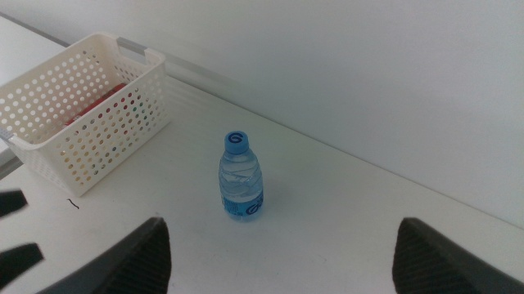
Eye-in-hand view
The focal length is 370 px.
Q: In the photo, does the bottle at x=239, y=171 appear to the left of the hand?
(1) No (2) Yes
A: (2)
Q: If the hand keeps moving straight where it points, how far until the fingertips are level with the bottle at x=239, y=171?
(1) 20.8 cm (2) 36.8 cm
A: (2)
